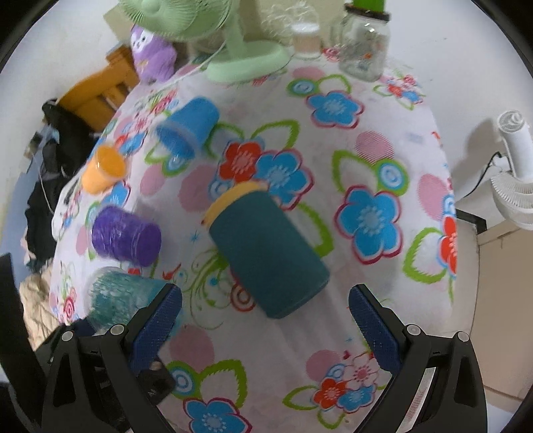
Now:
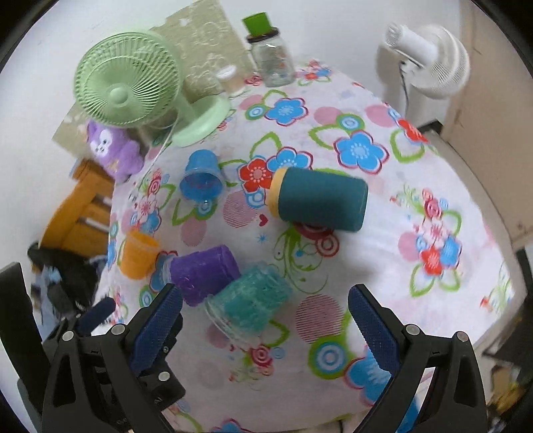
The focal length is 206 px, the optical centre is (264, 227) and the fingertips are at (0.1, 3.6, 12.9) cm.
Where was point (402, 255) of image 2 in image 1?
[305, 368]
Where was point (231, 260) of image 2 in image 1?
[152, 242]
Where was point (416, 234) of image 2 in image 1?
[339, 360]
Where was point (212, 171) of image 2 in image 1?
[187, 133]
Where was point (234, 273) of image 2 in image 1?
[142, 257]
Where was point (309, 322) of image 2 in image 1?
[179, 346]
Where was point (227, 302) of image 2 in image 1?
[101, 293]
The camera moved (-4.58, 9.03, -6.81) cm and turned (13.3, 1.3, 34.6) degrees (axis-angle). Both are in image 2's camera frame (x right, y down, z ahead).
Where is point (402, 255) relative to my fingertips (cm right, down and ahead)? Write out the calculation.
In image 1: (305, 368)
Lens distortion: too large to triangulate
Estimated depth ≈ 20.3 cm
Right of the camera ≈ 16.4 cm
Down from the camera ≈ 3.3 cm
From the fingertips = (right, down, depth) - fingertips = (16.4, 3.3, 20.3) - (0.1, 3.6, 12.9) = (16.3, -0.3, 7.4) cm
If I closed now, would that point be between the fingertips? no
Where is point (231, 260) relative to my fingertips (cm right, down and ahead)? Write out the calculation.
In image 1: (152, 242)
Lens distortion: too large to triangulate
Estimated depth ≈ 25.6 cm
Right of the camera = (x - centre x) · depth / focal length = (231 - 264) · 25.6 / 206 = -4.1 cm
Down from the camera = (y - centre y) · depth / focal length = (260 - 227) · 25.6 / 206 = 4.1 cm
From the fingertips = (right, down, depth) - fingertips = (-4.1, 4.1, 25.6) - (0.1, 3.6, 12.9) = (-4.2, 0.5, 12.7) cm
If I closed now, would that point be between the fingertips? no
